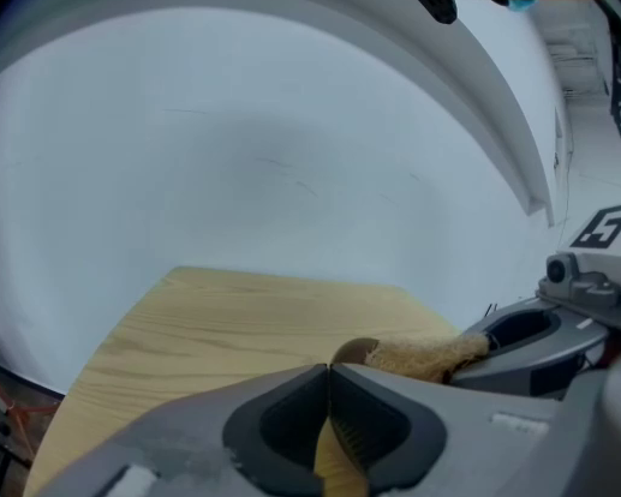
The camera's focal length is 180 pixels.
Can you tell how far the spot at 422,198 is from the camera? 478 mm
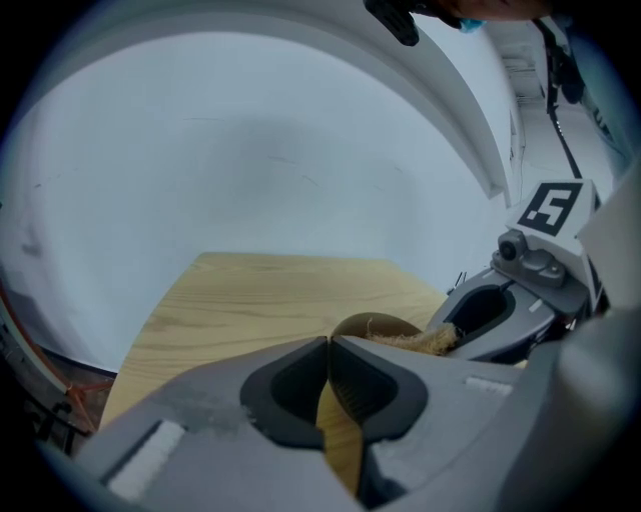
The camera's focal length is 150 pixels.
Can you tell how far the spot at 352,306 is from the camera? 247 mm
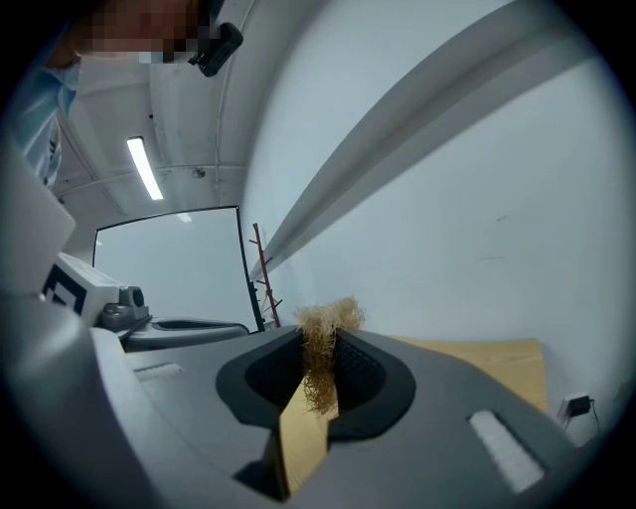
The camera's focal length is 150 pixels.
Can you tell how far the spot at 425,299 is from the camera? 426 mm
